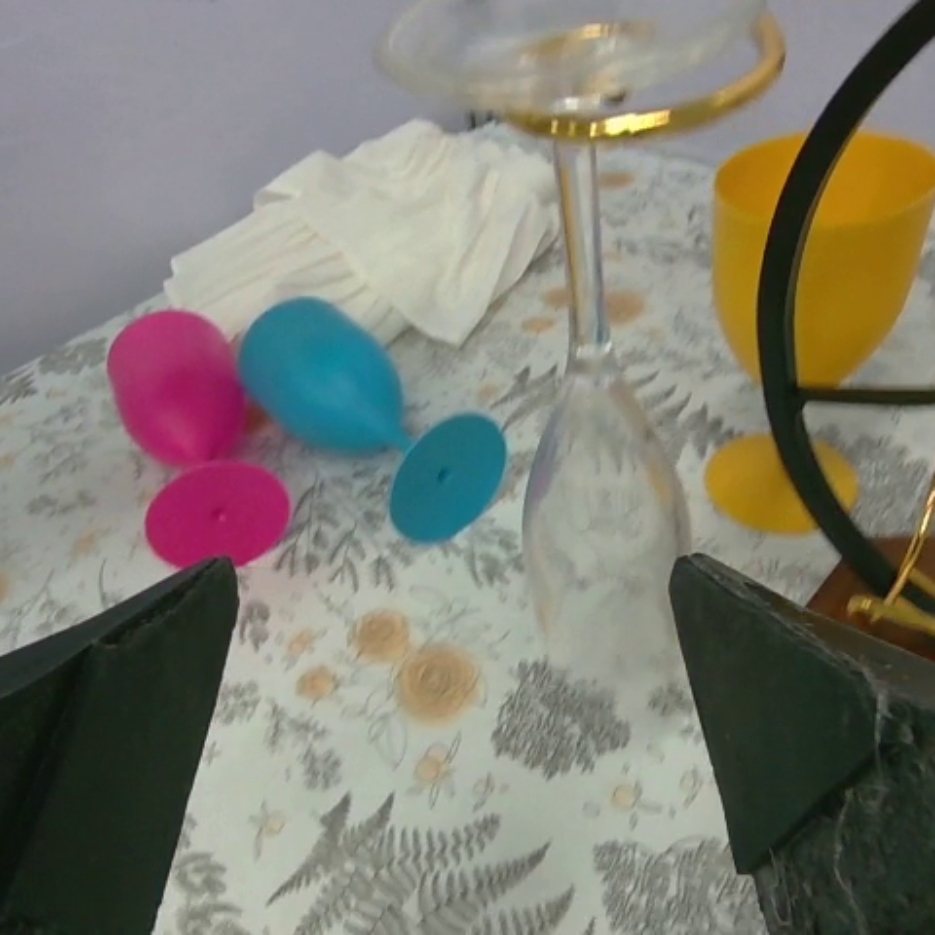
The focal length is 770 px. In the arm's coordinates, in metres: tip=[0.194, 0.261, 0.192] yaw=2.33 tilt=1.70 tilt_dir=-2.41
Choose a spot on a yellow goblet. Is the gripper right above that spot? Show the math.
Yellow goblet: pixel (865, 238)
Where the gripper would land: (561, 904)
Gap right in the picture ~ 0.140 m
Gap up in the picture ~ 0.153 m
Picture right, in the arm's axes = (cos(yaw), sin(yaw)) = (cos(2.33), sin(2.33)) = (-0.688, 0.725)
Picture up, in the arm's axes = (-sin(yaw), cos(yaw)) = (-0.725, -0.688)
Move = gap right * picture right + gap up * picture up = 0.140 * (-0.688, 0.725) + 0.153 * (-0.725, -0.688) = (-0.207, -0.004) m
Target = tip + move = (0.194, 0.261) + (-0.207, -0.004) = (-0.013, 0.257) m
Distance to move = sqrt((-0.207)**2 + (-0.004)**2) = 0.207 m
Lined up (within 0.02 m)? 0.207 >= 0.02, so no
